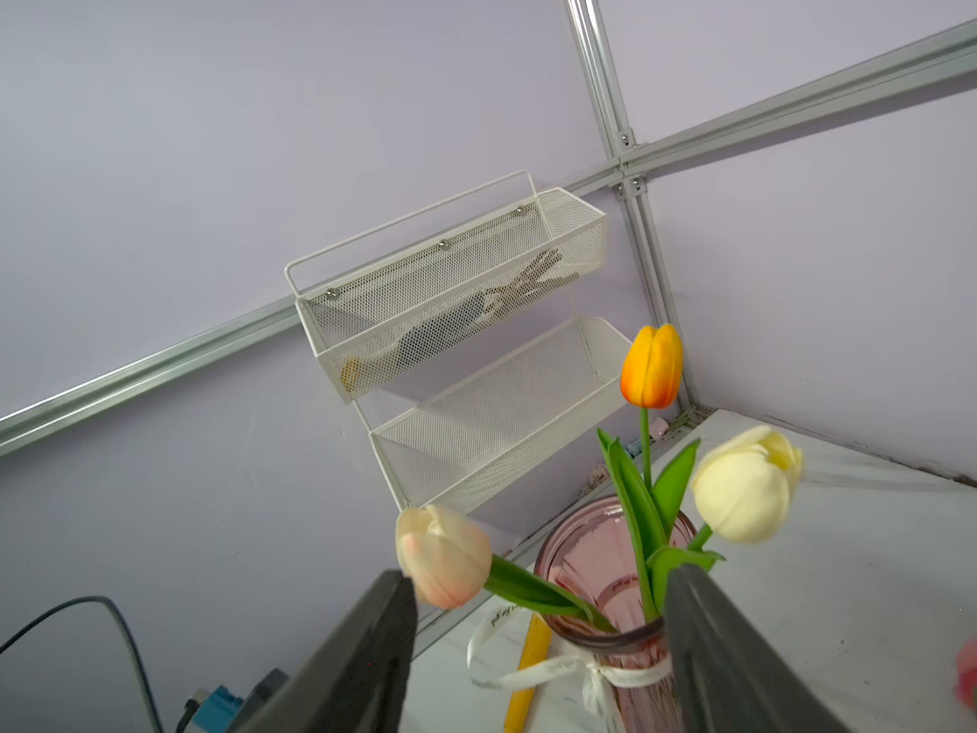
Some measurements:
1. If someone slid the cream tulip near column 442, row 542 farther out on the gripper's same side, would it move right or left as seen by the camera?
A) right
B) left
B) left
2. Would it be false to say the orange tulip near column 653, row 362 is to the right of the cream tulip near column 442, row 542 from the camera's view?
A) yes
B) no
B) no
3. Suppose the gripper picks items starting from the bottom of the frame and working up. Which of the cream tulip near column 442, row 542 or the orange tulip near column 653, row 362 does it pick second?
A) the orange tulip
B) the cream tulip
A) the orange tulip
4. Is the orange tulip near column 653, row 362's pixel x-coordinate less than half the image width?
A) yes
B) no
B) no
